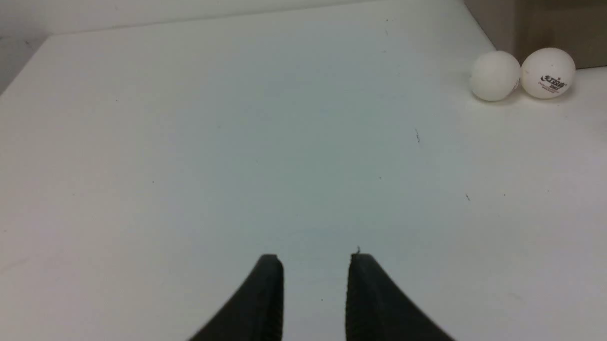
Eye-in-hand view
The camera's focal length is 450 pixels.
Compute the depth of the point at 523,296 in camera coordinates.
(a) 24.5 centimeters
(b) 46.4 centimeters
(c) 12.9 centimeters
a
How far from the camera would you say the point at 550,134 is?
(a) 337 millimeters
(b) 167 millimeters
a
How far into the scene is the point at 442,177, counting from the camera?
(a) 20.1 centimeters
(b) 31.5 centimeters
b
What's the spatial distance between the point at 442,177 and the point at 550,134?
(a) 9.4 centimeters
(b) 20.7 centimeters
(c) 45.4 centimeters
a
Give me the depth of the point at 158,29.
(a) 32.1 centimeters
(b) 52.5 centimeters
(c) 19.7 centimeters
b
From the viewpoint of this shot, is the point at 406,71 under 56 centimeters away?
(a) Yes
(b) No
a
